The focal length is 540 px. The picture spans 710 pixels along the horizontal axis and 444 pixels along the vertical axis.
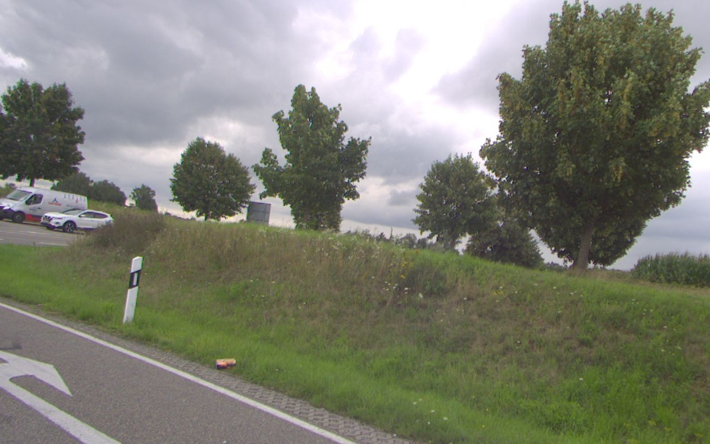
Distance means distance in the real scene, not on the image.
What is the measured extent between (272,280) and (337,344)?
3571mm

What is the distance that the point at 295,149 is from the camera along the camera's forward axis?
71.3 ft

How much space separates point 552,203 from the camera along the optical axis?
16761mm

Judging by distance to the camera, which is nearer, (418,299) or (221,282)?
(418,299)

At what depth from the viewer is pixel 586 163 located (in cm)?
1606

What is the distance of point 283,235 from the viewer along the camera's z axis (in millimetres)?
13456

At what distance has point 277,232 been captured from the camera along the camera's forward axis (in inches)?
539

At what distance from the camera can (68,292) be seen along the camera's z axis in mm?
11769

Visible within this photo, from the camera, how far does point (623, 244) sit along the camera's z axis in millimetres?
34056

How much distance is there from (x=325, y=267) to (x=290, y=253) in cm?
140

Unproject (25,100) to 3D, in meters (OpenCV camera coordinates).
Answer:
(-27.44, -9.68, 50.33)

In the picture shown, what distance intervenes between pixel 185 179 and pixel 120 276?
2022 inches

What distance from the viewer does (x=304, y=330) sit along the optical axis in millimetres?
9361

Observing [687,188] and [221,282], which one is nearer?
[221,282]

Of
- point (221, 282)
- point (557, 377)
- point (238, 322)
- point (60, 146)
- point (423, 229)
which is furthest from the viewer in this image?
point (60, 146)

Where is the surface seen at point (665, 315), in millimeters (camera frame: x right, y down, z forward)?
(4215, 1216, 6842)

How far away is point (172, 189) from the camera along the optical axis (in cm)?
6343

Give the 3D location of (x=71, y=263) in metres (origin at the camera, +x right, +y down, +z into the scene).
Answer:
(-7.61, 1.12, 15.71)

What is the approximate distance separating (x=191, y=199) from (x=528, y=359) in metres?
58.9

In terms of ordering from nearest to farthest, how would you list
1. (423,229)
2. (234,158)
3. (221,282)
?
(221,282) < (423,229) < (234,158)

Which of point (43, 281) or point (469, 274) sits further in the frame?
point (43, 281)

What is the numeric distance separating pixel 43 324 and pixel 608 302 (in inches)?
319

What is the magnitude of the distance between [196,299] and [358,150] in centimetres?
1247
